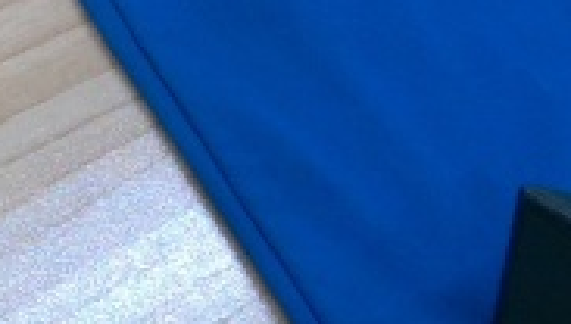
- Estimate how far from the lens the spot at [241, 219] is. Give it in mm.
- 108mm, roughly.
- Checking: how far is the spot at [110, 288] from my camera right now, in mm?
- Close to 99mm.
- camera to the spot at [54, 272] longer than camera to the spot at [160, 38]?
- nope
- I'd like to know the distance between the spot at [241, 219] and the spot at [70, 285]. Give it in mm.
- The distance is about 29mm.
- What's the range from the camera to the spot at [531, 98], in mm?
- About 117mm from the camera.
